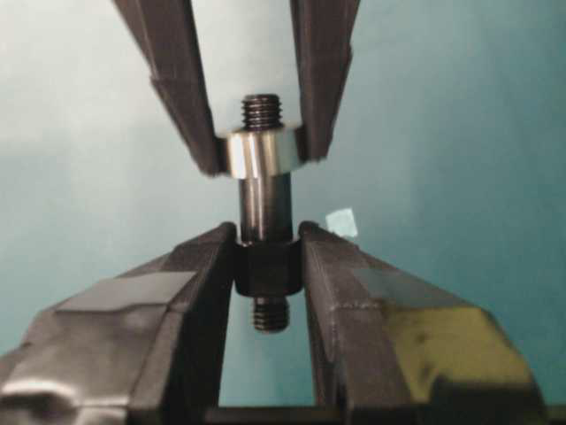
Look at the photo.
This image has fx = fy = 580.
Prompt: Give me the range from the camera to the surface at column 318, row 22. Use a full sentence.
Response: Along the camera's viewing axis, the surface at column 318, row 22 is 0.117 meters out.

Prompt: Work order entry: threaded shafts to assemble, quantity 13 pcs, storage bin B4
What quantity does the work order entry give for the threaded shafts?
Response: 13 pcs

Prompt: Is the shaft at column 263, row 227 in excess of 0.08 meters from the lens? Write 1 for yes and 0 for no.
Response: 1

Prompt: How much farther than the surface at column 391, row 383 is the washer at column 259, row 152 from the camera? Use a full sentence.
Response: Along the depth axis, the washer at column 259, row 152 lies beyond the surface at column 391, row 383 by 0.078 meters.

Prompt: Which sits further from the lens, the surface at column 81, row 153 or the surface at column 238, row 343? Use a full sentence.
Response: Of the pair the surface at column 238, row 343 and the surface at column 81, row 153, the one farther out is the surface at column 81, row 153.

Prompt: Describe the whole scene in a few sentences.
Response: Dark gripper fingers at the top hold a silver metal ring around a dark shaft with threaded ends. Another pair of dark jaws, coming from the bottom of the view, grips the lower part of the shaft. The background is a plain blue-green surface with a small pale scrap on it.

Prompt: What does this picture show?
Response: It shows two sets of dark gripper jaws with a silver ring and a threaded metal shaft between them, over a blue-green surface.

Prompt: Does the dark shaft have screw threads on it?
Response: Yes, at both ends.

